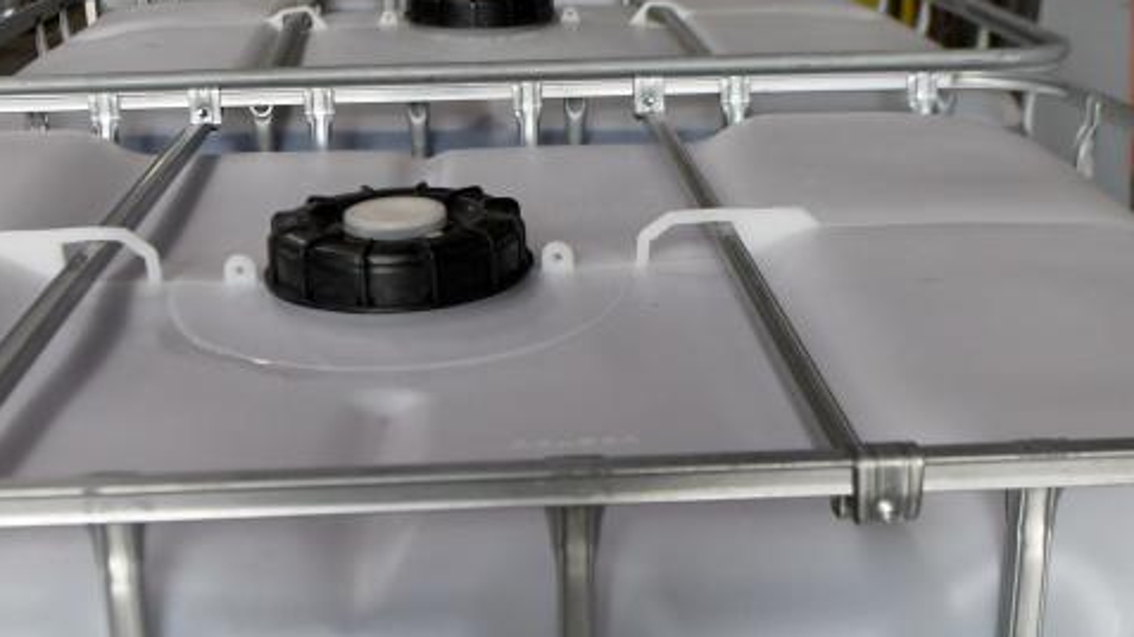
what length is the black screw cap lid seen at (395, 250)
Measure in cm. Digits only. 17
